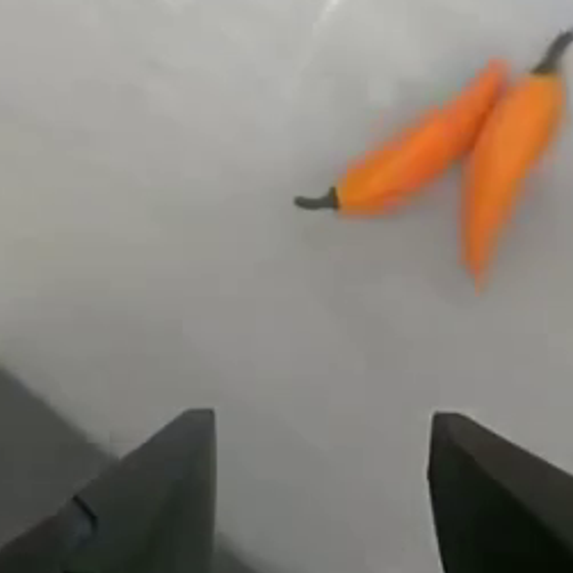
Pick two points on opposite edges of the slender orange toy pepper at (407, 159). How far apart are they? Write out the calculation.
True size ~ 5.1 cm
Edges: (337, 209), (499, 95)
Apparent size = sqrt((499 - 337)**2 + (209 - 95)**2) = 198 px
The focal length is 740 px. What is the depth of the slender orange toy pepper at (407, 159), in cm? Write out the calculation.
Depth = focal length * true size / apparent size = 740 * 5.1 / 198 = 19.1 cm
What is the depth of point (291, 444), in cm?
23.1
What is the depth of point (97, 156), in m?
0.223
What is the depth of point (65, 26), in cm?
21.5
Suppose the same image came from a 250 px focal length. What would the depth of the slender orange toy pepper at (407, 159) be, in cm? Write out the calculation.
Depth = focal length * true size / apparent size = 250 * 5.1 / 198 = 6.4 cm
